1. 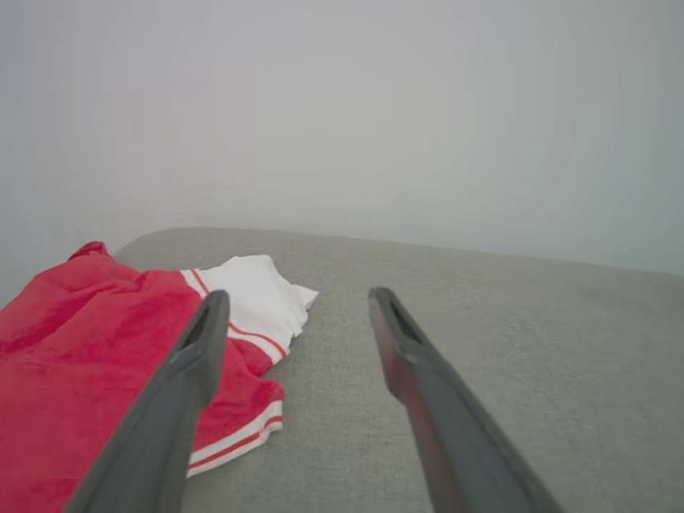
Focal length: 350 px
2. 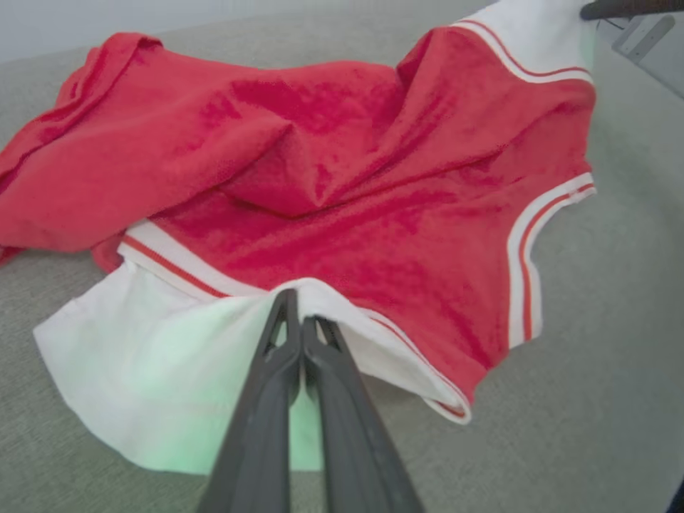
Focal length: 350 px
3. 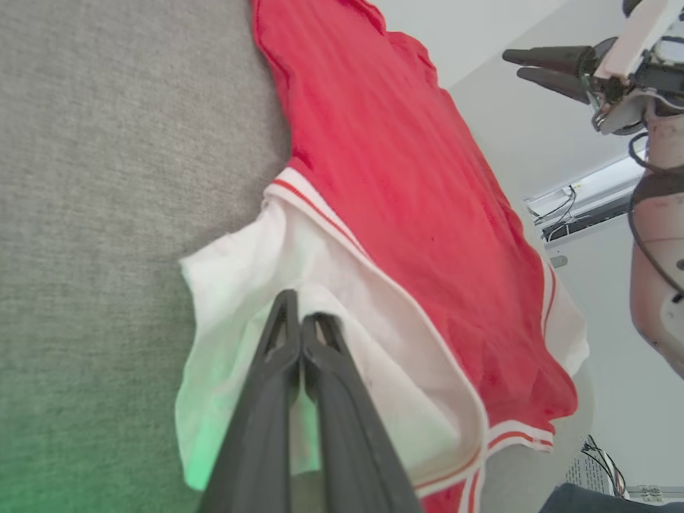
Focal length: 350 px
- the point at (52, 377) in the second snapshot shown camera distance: 13cm
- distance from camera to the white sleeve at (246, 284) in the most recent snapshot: 11cm
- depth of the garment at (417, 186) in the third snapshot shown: 22cm
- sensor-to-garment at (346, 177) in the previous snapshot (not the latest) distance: 19cm
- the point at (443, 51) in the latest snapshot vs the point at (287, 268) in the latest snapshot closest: the point at (287, 268) in the latest snapshot
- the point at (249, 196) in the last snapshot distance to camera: 13cm
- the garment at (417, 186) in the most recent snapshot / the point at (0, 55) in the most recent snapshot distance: 20cm
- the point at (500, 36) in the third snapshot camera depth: 62cm
